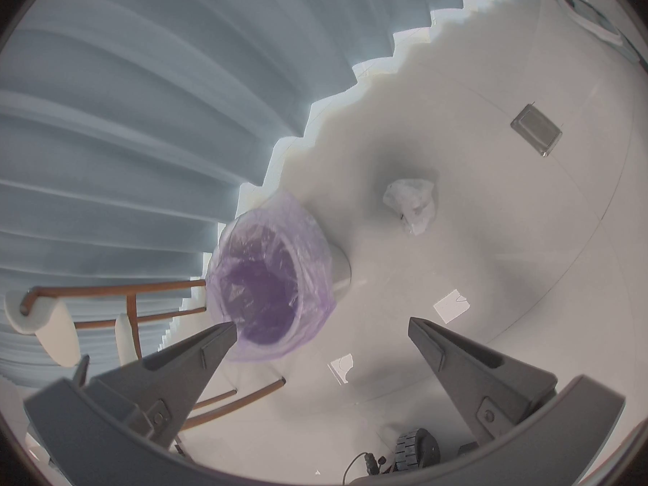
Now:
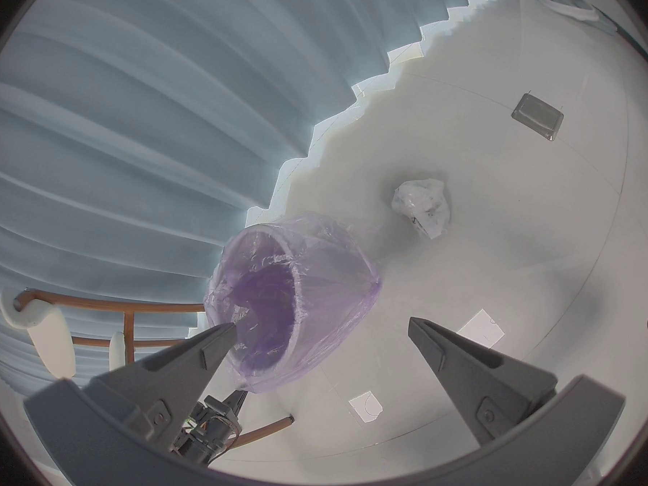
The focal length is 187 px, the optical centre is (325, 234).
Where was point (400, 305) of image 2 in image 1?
[382, 288]
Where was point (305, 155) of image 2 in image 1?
[300, 135]
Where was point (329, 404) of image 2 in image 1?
[317, 368]
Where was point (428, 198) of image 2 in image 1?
[417, 198]
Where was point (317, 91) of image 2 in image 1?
[317, 71]
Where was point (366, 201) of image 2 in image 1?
[358, 189]
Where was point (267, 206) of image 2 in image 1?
[260, 183]
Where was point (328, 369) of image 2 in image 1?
[317, 338]
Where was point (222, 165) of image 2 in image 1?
[216, 145]
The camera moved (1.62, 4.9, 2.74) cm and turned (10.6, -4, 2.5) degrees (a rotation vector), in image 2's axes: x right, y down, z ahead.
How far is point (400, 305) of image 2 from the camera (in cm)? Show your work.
In image 1: (382, 288)
Lens distortion: too large to triangulate
Depth: about 35.0 cm
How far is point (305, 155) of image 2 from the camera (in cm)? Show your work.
In image 1: (300, 135)
Lens distortion: too large to triangulate
Depth: about 57.0 cm
